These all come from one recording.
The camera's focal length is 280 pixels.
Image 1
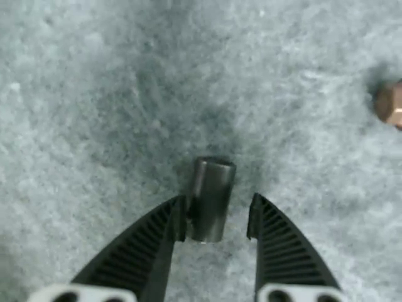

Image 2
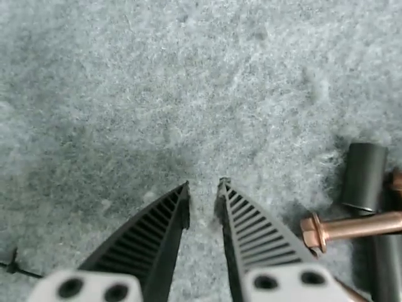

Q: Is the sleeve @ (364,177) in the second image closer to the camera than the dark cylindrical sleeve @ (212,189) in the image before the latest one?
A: No
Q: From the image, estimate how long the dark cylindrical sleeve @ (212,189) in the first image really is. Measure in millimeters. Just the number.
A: 36
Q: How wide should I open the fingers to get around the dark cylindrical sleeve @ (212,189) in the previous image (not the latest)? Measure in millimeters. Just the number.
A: 17
